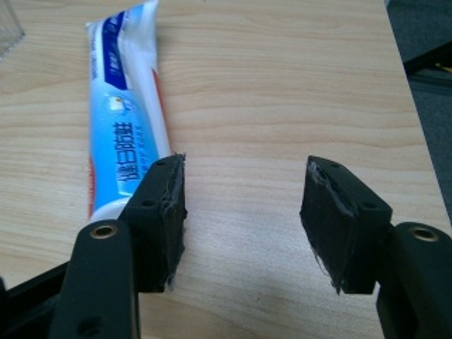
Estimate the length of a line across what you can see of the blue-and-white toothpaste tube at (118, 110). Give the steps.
True size ≈ 3.7 cm
Edges: (91, 111), (162, 110)
Size in pixels = √((162 - 91)² + (111 - 110)²) = 71 px
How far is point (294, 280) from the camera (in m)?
0.13
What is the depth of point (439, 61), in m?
1.15
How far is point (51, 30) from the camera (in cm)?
24.6
